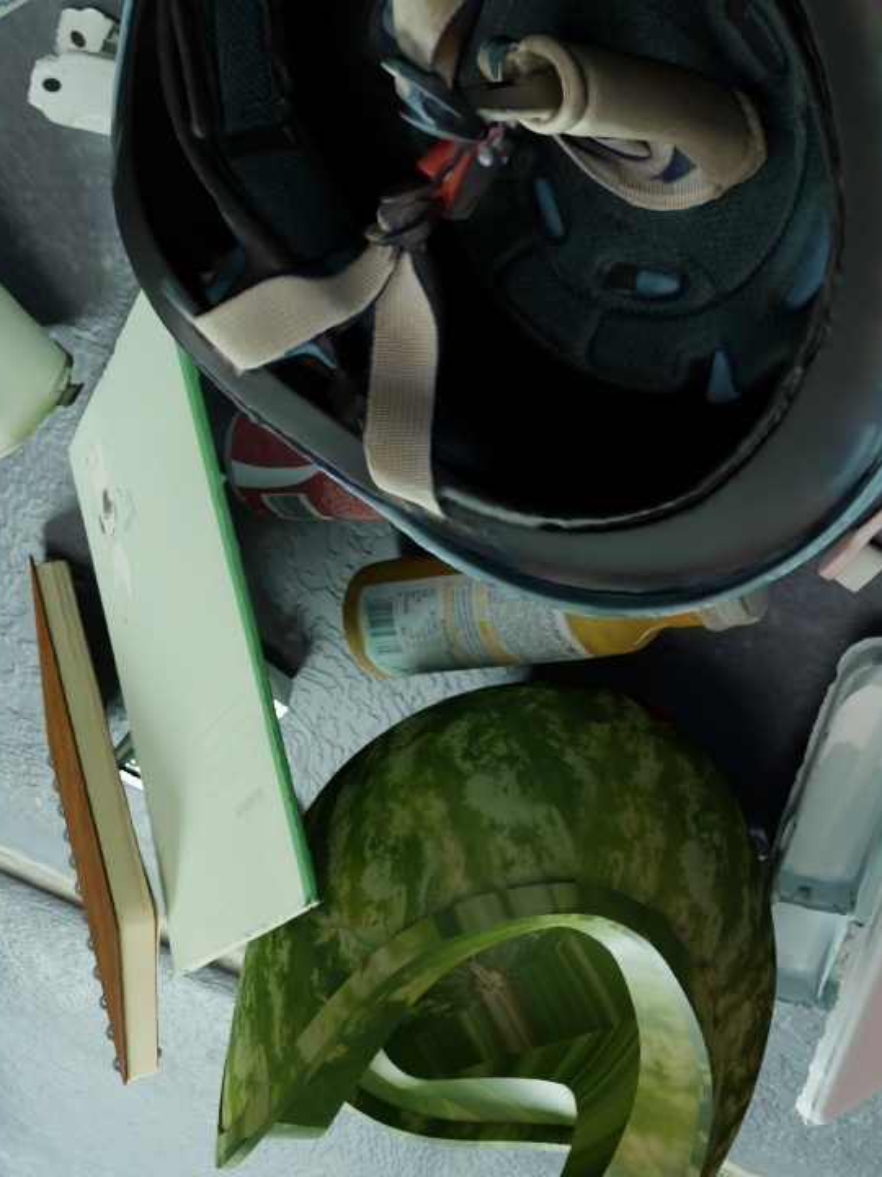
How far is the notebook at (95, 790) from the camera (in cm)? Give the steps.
Edge pixels: (44, 563), (155, 1074)
Physical size across the line of sight ≈ 26.4 cm
Size in pixels = sqrt((155 - 44)^2 + (1074 - 563)^2) = 523 px
Focal length ≈ 1500 px
Depth = focal length * physical size / size in pixels = 1500 * 26.4 / 523 = 75.7 cm
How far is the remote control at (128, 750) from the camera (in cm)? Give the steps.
Edge pixels: (117, 768), (293, 679)
Physical size across the line of sight ≈ 10.5 cm
Size in pixels = sqrt((293 - 117)^2 + (768 - 679)^2) = 197 px
Depth = focal length * physical size / size in pixels = 1500 * 10.5 / 197 = 79.9 cm
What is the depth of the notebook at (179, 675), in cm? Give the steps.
Edge pixels: (127, 314), (256, 939)
Physical size across the line of sight ≈ 25.7 cm
Size in pixels = sqrt((256 - 127)^2 + (939 - 314)^2) = 638 px
Depth = focal length * physical size / size in pixels = 1500 * 25.7 / 638 = 60.4 cm
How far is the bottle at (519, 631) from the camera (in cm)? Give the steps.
Edge pixels: (343, 617), (762, 617)
Physical size across the line of sight ≈ 17.5 cm
Size in pixels = 762 - 343 = 419 px
Depth = focal length * physical size / size in pixels = 1500 * 17.5 / 419 = 62.6 cm
